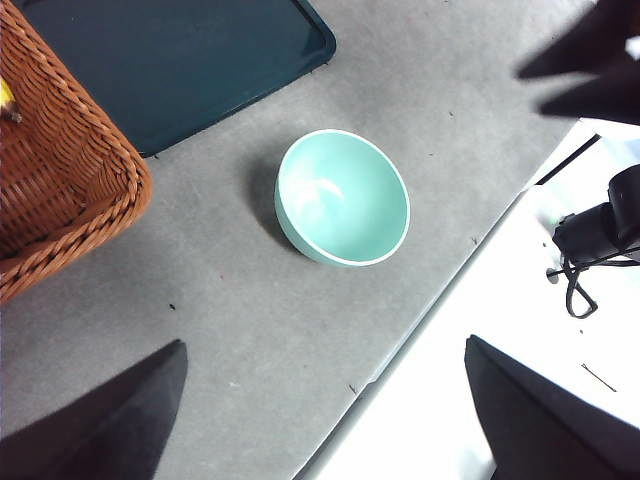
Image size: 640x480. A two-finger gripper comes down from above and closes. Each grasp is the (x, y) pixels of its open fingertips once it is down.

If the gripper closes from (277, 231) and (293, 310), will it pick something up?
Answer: No

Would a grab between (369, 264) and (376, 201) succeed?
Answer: No

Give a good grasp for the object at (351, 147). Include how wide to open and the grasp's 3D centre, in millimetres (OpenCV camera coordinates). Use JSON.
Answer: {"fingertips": [[346, 209], [400, 253]], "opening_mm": 64, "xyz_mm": [41, -8, 407]}

